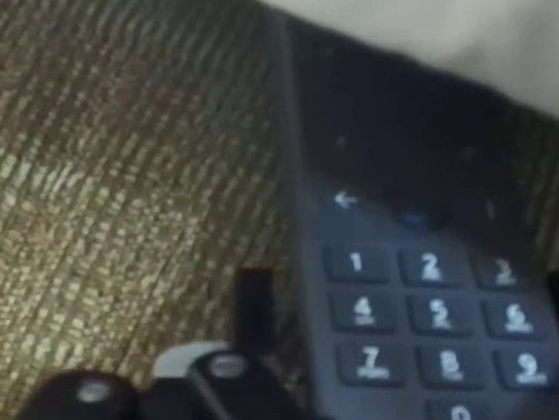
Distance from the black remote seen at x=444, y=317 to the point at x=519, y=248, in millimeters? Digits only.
22

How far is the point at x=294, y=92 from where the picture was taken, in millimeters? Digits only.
163

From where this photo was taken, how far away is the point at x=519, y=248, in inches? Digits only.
6.0

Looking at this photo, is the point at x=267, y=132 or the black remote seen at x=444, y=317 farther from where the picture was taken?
point at x=267, y=132

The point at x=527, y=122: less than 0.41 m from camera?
yes

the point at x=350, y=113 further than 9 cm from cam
yes

